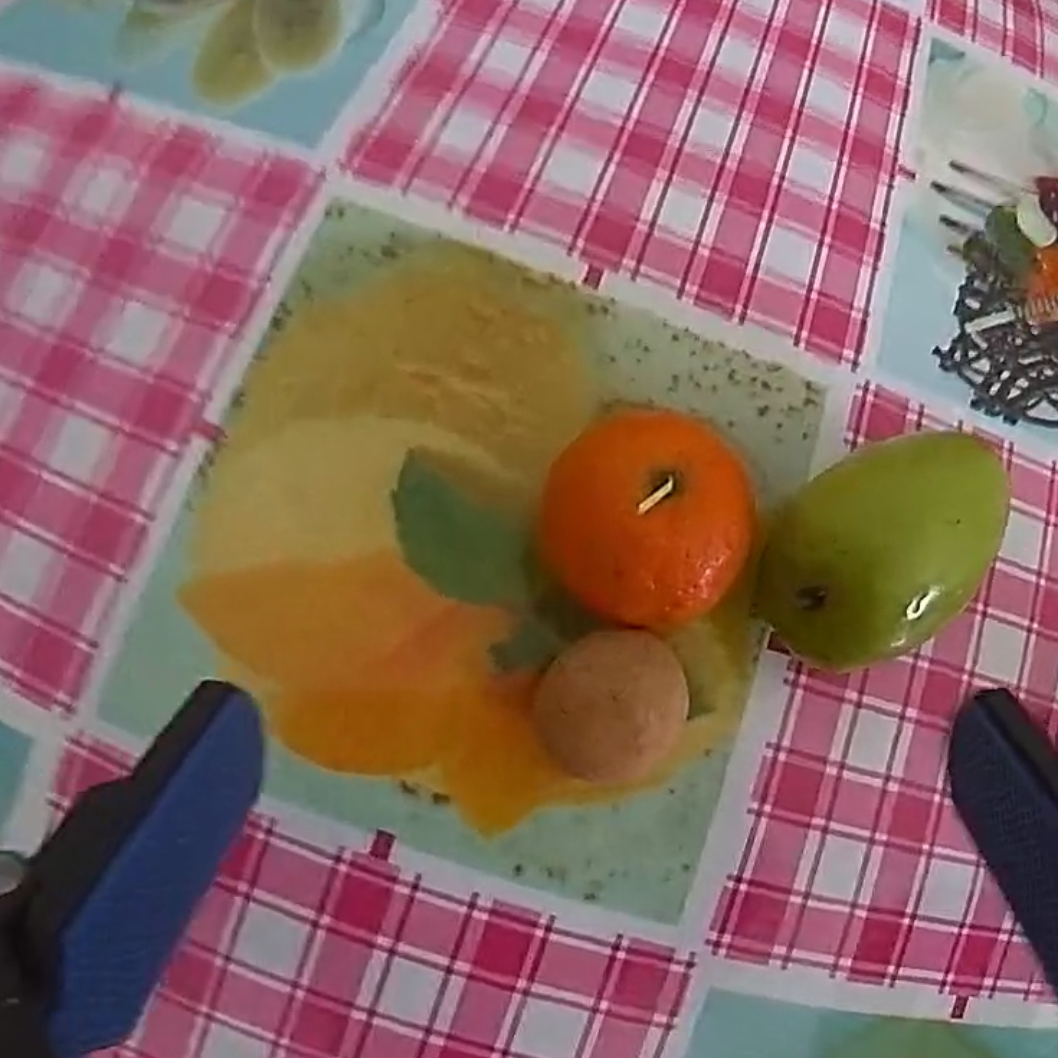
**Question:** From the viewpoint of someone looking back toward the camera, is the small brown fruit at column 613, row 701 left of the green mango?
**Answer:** no

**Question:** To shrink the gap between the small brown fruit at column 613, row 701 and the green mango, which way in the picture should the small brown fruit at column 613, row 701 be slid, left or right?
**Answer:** right

